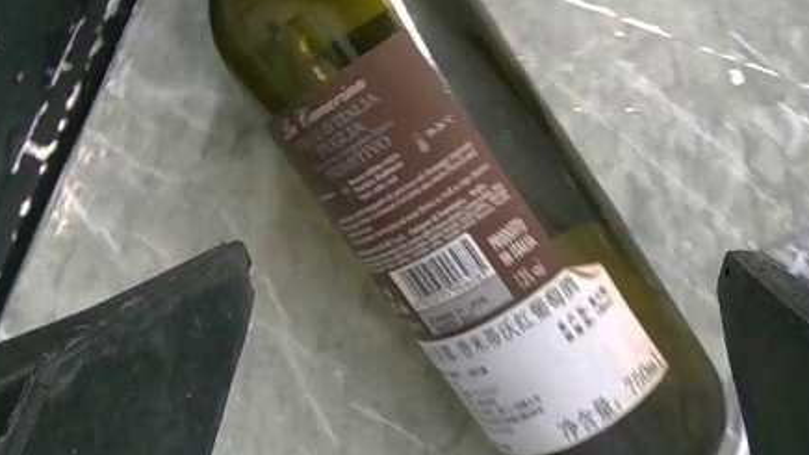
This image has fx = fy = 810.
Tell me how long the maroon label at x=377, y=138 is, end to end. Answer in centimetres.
7.7 centimeters

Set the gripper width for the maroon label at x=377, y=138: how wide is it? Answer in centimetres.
4.8 centimeters

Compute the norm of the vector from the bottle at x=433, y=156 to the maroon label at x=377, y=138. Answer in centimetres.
1.5 centimeters

